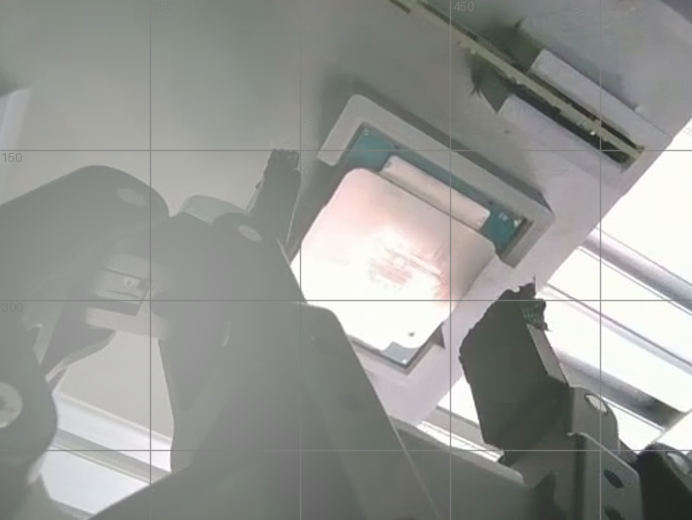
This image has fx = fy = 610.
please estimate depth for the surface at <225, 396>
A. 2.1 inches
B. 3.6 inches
B
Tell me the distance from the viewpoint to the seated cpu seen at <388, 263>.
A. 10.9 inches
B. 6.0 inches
B
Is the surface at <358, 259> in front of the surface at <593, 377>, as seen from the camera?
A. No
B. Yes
B
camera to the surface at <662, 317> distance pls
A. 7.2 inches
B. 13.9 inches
A
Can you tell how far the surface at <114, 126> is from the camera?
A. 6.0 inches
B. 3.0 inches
A
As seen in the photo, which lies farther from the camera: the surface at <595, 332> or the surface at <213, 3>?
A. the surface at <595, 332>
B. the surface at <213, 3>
A
